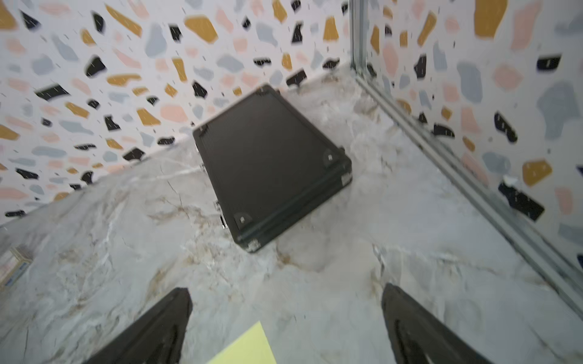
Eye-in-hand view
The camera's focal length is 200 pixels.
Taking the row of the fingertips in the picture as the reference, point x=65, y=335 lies below it.
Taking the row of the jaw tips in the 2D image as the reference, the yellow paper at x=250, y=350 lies below it.
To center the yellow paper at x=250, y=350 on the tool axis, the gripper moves 5.0 centimetres left and 21.5 centimetres down.
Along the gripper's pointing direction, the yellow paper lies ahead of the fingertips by 8.2 centimetres.
